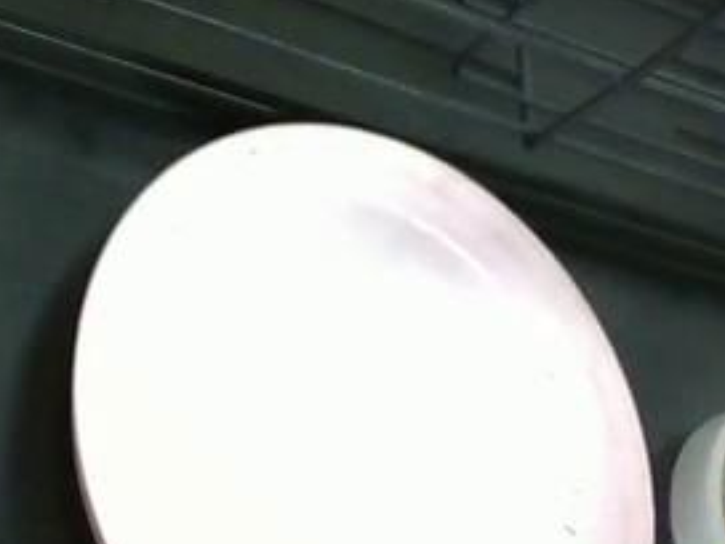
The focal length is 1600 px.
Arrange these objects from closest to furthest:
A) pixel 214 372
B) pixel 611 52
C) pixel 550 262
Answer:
pixel 214 372, pixel 550 262, pixel 611 52

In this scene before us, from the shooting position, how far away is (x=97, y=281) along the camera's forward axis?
0.432 m

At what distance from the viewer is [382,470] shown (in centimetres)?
48.1

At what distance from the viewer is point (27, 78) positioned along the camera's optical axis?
479mm

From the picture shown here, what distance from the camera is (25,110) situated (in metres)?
0.474

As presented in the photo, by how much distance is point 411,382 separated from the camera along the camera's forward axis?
0.501 meters

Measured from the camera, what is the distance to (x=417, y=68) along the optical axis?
1.807ft

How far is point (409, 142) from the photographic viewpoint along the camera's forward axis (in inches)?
21.11

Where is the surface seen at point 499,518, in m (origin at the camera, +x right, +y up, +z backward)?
(0.042, -0.075, -0.497)

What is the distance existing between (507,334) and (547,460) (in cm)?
4.3

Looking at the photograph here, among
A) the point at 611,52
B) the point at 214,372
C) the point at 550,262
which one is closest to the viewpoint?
the point at 214,372

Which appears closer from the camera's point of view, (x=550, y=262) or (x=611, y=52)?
(x=550, y=262)

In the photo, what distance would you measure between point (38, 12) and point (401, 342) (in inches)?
5.93

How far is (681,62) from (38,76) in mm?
269

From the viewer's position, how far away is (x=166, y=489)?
17.17 inches

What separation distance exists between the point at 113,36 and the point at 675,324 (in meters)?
0.230

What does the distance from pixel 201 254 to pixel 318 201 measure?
0.172 ft

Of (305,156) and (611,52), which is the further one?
(611,52)

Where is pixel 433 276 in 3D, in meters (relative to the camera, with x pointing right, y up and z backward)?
(0.023, -0.001, -0.524)

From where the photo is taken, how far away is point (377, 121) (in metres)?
0.528

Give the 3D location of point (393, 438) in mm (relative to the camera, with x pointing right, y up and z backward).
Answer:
(9, -50, -488)

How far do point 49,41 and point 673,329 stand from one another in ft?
0.809
